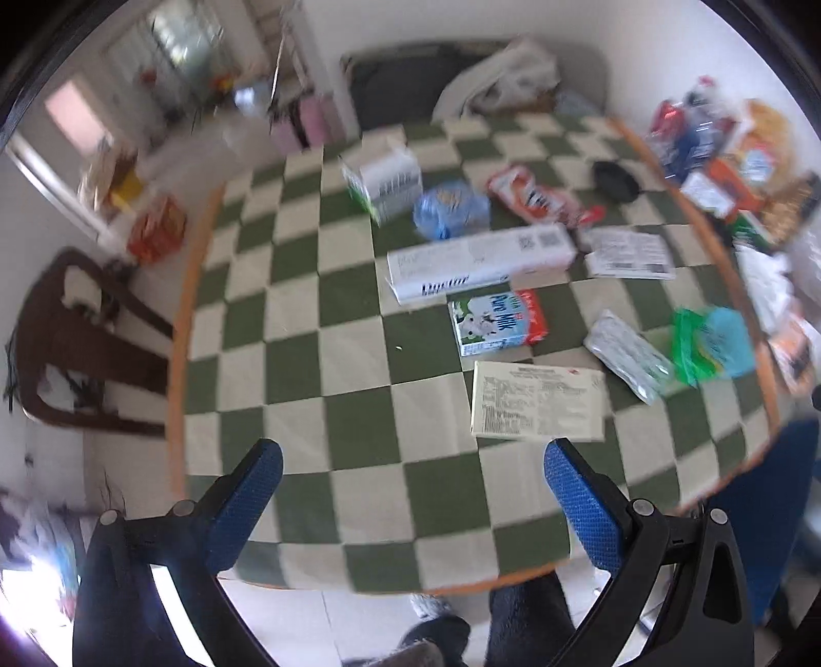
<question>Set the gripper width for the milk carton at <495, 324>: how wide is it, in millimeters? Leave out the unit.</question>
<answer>55</answer>
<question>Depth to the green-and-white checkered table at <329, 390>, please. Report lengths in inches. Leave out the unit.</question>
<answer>12.2</answer>
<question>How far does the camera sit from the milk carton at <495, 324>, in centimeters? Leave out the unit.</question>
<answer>29.5</answer>
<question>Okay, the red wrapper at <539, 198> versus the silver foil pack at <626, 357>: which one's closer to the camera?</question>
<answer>silver foil pack</answer>
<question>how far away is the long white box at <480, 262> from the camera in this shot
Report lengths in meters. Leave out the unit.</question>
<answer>0.310</answer>
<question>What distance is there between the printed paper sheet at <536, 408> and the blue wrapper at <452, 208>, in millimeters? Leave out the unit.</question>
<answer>242</answer>
